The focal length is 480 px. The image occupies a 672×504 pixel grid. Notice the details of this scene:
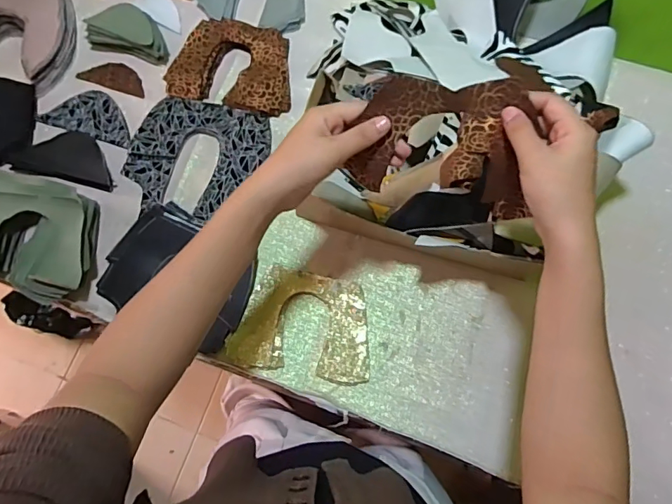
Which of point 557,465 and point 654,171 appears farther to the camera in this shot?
point 654,171

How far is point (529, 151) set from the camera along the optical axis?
360 mm

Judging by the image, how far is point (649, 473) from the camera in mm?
560

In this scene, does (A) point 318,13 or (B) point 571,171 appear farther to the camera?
(A) point 318,13

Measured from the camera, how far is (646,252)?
628mm

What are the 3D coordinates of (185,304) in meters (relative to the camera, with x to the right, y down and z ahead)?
(-0.116, 0.041, 0.368)

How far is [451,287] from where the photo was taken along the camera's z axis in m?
0.626

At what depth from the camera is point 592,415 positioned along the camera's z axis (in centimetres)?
34.7

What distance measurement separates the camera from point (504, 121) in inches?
15.28

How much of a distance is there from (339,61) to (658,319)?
536 millimetres

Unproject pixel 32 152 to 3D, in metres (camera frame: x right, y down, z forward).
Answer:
(-0.428, -0.140, 0.673)

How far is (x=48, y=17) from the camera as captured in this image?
27.07 inches

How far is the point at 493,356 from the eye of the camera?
0.601m

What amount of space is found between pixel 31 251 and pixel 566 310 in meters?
0.591

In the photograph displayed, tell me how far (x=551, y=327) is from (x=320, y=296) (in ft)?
0.991

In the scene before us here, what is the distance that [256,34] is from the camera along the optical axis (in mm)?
701

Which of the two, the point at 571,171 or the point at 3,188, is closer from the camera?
the point at 571,171

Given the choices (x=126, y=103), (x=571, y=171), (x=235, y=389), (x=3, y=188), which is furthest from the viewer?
(x=235, y=389)

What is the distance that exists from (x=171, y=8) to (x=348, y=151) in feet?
1.721

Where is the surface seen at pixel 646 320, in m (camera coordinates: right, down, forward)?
(0.388, 0.086, 0.607)

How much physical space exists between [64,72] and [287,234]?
0.425 metres

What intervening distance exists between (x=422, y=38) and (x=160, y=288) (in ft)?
1.574

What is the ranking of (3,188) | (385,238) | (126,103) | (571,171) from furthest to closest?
(126,103) → (3,188) → (385,238) → (571,171)
